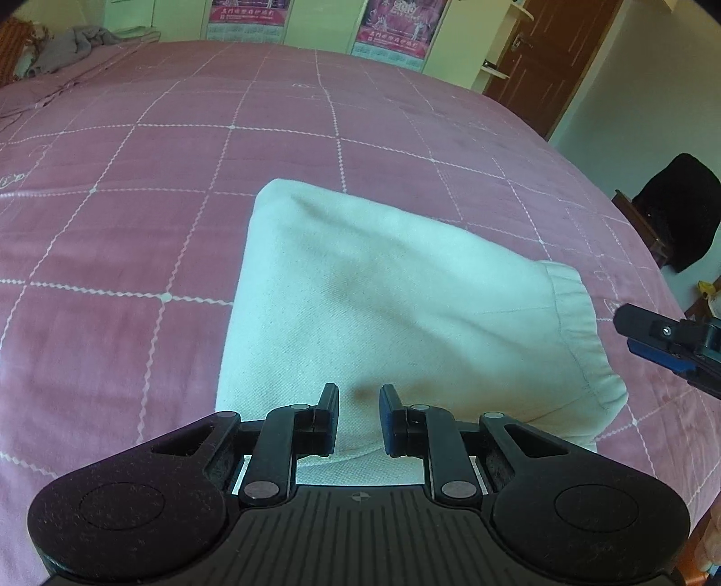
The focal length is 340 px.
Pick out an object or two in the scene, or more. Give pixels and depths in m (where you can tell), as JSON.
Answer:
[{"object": "white pants", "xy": [397, 307]}, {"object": "dark chair", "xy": [680, 211]}, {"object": "brown door", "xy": [554, 59], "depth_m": 1.668}, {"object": "pink checked bedspread", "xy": [180, 180], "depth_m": 0.313}]

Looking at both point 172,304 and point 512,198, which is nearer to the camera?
point 172,304

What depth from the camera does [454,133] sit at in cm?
63.6

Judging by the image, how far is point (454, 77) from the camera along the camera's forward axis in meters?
1.50

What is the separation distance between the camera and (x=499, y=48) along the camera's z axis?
1.64m

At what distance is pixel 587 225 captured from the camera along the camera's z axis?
573mm

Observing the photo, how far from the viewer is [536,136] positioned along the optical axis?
3.062ft

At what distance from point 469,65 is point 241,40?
4.028 ft

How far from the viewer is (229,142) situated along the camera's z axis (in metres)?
0.38

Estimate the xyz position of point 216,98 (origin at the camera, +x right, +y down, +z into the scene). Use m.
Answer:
(-0.252, -0.376, 0.465)

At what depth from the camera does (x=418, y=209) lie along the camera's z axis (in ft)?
1.32

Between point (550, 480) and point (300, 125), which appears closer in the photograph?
point (550, 480)

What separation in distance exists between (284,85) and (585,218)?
0.70 m

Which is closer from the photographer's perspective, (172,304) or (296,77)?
(172,304)

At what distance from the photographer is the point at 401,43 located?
131.7 cm

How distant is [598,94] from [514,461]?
303.2 cm

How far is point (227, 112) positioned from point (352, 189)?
26.7cm

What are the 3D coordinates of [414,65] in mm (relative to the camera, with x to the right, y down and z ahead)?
(295, -1322, 1433)
